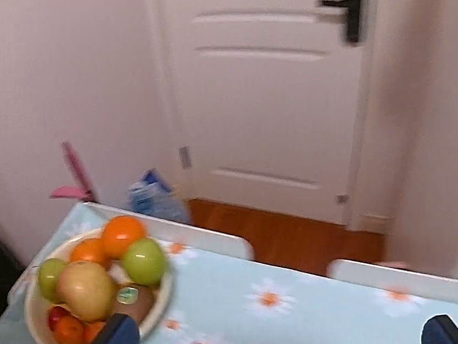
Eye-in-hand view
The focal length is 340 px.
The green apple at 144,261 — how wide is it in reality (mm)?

It's about 49 mm across.

